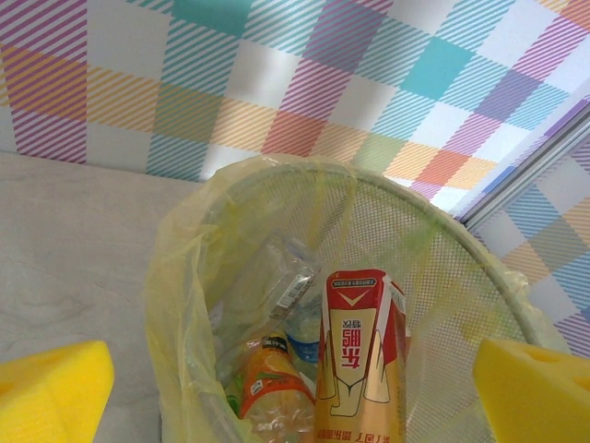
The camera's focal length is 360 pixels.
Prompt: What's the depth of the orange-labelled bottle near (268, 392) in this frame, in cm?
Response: 28.3 centimetres

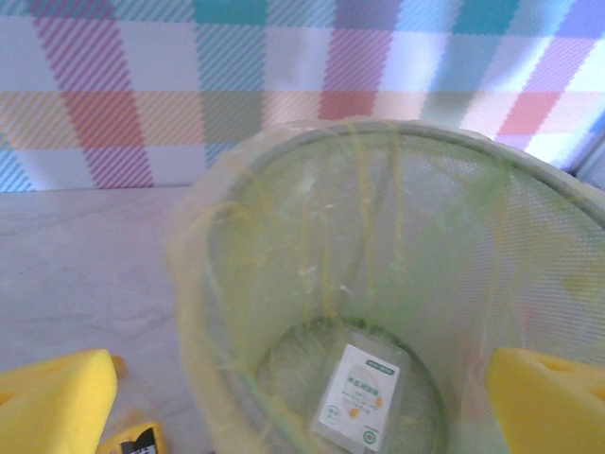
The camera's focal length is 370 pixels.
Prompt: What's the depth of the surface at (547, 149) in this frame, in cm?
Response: 74.2 centimetres

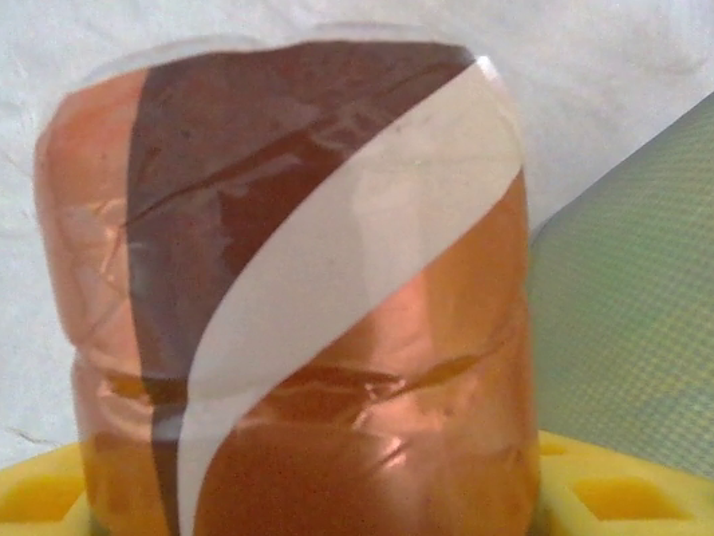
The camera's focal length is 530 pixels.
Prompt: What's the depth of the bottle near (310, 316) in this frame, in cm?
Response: 5.5 centimetres

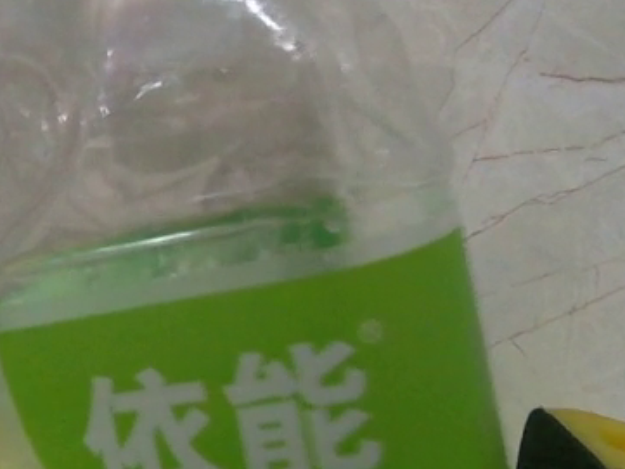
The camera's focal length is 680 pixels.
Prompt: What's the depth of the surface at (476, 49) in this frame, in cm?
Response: 10.9 centimetres

